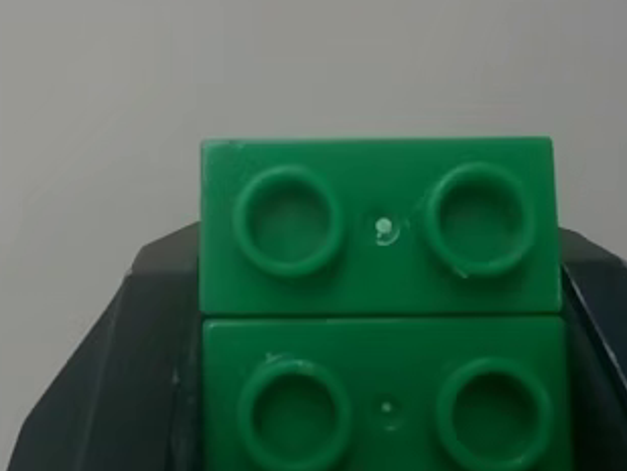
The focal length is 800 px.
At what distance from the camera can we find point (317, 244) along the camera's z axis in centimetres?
7.5

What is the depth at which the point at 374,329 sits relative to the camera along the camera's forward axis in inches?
2.96

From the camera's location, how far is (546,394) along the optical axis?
0.237 feet

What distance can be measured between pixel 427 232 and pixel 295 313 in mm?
14

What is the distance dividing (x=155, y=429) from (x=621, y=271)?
0.047 meters

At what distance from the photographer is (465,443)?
74 millimetres

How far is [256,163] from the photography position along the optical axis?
76 mm

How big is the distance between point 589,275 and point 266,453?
0.115ft

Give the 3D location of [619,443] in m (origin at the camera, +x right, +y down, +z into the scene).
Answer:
(0.024, 0.017, 0.066)

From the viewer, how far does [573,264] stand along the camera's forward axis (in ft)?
0.262

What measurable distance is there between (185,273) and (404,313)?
0.071 feet

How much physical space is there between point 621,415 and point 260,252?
3.3 cm

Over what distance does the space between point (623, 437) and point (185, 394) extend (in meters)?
0.035

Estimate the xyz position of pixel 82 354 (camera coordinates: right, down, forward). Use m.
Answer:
(-0.020, 0.010, 0.070)

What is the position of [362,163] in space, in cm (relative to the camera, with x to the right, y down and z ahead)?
(0.4, -0.7, 7.6)

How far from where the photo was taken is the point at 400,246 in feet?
0.245

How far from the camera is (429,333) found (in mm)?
75

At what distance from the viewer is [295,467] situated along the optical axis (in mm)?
71
